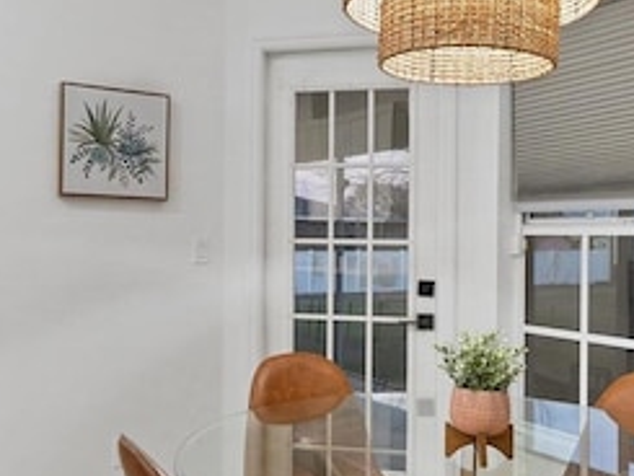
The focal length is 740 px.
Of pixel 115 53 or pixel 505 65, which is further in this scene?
pixel 115 53

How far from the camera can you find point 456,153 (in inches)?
117

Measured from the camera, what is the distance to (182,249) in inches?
121

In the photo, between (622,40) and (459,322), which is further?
(459,322)

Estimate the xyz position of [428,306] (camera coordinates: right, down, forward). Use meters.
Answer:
(0.45, 0.28, 3.04)

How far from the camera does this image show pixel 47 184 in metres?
2.76

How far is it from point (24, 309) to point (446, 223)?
1.66m

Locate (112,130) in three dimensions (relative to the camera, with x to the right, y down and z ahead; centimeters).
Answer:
(-81, -42, 287)

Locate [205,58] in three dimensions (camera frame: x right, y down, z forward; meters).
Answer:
(-0.48, -0.76, 3.13)

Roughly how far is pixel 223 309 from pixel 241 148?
69 cm

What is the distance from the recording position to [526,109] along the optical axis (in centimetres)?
276

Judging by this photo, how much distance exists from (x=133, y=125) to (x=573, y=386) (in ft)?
6.38

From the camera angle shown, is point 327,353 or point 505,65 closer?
point 505,65

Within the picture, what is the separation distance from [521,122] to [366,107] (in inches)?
26.9

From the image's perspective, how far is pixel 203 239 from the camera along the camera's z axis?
3113 millimetres

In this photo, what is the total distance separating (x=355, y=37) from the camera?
3.06 metres

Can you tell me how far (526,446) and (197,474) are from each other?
835 millimetres

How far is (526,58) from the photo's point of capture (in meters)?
1.83

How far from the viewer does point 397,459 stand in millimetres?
1757

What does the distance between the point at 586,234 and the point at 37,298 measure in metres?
2.03

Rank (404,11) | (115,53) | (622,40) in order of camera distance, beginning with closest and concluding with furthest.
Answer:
1. (404,11)
2. (622,40)
3. (115,53)

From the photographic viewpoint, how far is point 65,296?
2.79 meters

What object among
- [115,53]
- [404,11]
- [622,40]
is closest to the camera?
[404,11]
